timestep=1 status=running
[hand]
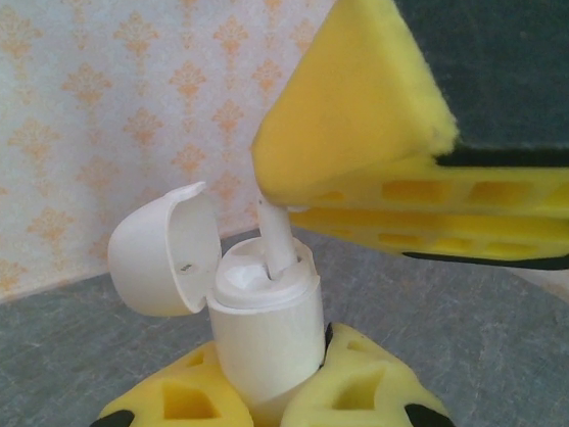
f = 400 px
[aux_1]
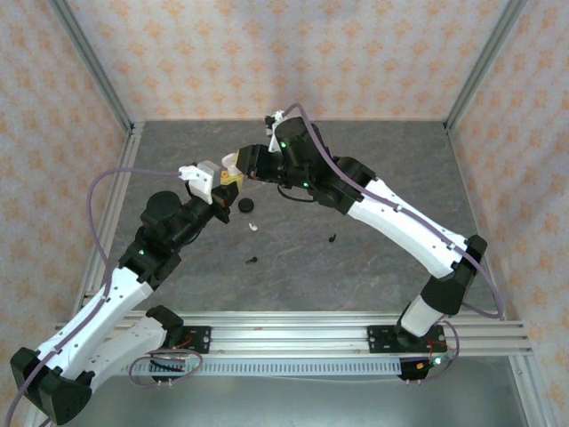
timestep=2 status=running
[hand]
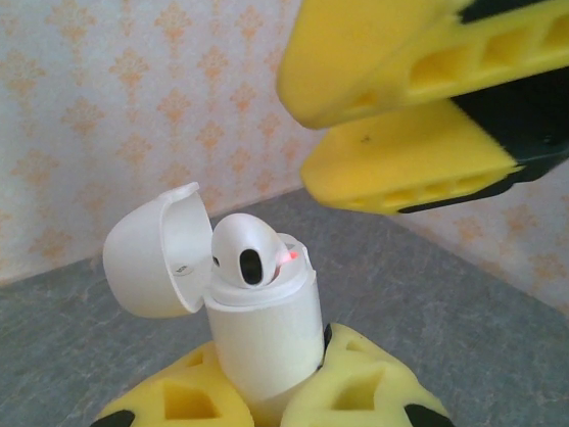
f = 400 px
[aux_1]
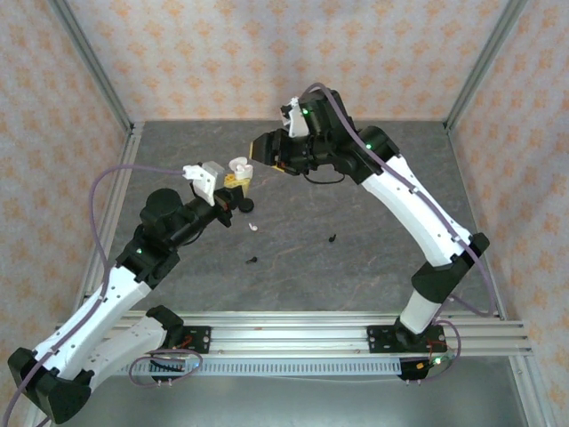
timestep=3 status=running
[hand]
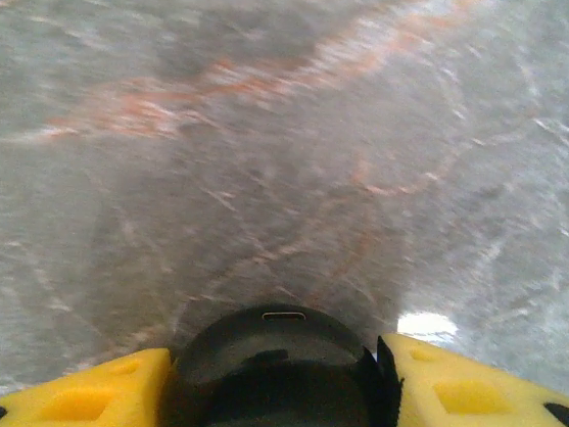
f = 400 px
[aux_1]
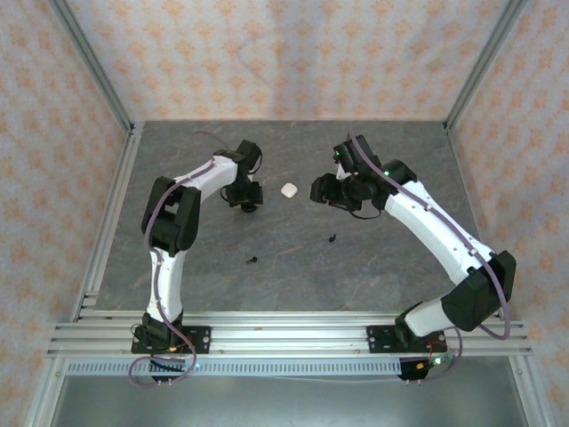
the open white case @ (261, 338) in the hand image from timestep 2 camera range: 6.4 cm
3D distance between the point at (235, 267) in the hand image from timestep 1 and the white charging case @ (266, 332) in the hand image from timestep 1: 1.5 cm
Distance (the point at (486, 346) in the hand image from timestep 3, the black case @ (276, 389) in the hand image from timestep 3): 6.1 cm
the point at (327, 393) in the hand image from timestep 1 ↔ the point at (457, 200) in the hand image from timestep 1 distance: 3.8 cm
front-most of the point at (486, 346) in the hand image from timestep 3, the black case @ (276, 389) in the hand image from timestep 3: The black case @ (276, 389) in the hand image from timestep 3
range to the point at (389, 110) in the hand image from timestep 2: 8.5 cm
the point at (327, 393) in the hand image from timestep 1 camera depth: 6.4 cm
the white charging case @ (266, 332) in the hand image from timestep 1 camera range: 6.4 cm
